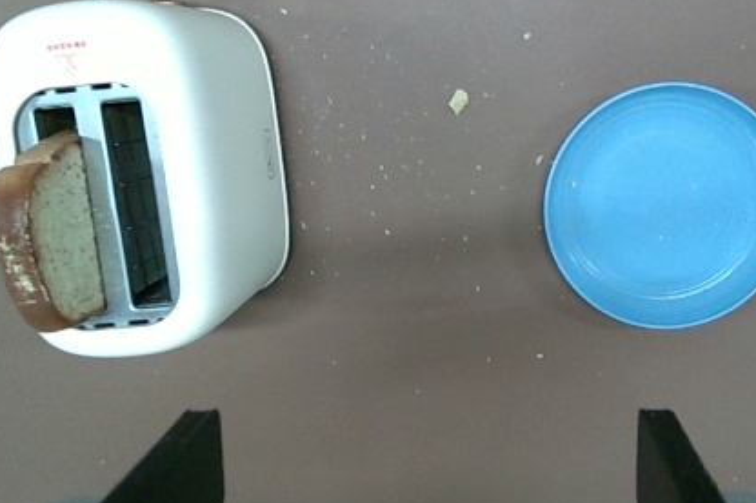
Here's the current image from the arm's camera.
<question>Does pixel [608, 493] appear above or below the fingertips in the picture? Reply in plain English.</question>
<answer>Pixel [608, 493] appears below the fingertips in the picture.</answer>
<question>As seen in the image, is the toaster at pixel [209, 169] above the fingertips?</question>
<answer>Yes.</answer>
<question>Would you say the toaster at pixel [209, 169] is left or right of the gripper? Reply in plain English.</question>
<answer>Left for the toaster at pixel [209, 169].</answer>
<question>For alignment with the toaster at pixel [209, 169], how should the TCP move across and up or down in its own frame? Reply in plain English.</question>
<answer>Move the gripper 155 mm left and 32 mm up.</answer>
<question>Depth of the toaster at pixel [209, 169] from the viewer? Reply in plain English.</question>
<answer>That's 434 mm.</answer>
